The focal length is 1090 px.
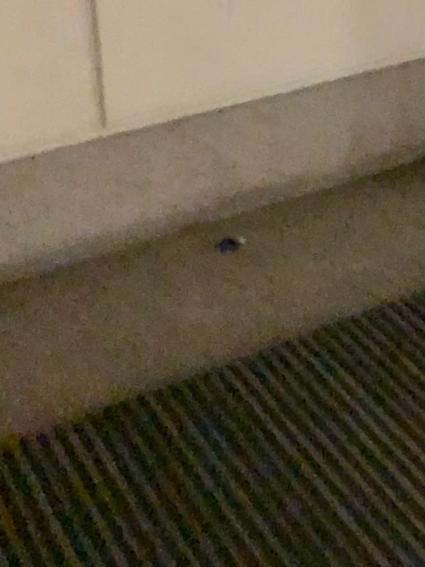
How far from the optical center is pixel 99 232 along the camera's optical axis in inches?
97.0

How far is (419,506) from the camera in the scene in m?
1.84

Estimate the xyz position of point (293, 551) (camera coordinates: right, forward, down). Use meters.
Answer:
(0.13, 1.78, 0.42)

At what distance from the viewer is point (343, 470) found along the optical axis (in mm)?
1913

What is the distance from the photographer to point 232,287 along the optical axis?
7.77ft

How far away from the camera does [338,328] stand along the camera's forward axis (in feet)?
7.34

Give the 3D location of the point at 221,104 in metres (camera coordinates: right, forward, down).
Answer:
(0.02, 2.45, -0.40)

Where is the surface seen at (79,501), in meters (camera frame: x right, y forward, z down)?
(-0.22, 1.89, 0.35)

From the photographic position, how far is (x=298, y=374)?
2.13 meters

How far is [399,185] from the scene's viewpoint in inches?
106

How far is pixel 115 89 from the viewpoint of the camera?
2.30m

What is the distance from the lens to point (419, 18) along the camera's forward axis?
257cm
